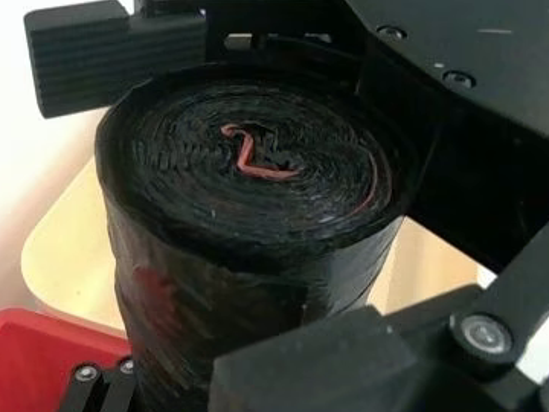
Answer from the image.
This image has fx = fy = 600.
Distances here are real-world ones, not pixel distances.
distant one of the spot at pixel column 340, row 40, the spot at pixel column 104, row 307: The spot at pixel column 104, row 307.
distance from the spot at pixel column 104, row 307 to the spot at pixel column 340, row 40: 30.6 cm.
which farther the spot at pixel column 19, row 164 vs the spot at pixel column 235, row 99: The spot at pixel column 19, row 164.
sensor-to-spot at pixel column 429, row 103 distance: 11.6 cm.
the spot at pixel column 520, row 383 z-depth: 7.7 cm.
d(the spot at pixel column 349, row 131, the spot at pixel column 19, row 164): 30.5 cm.
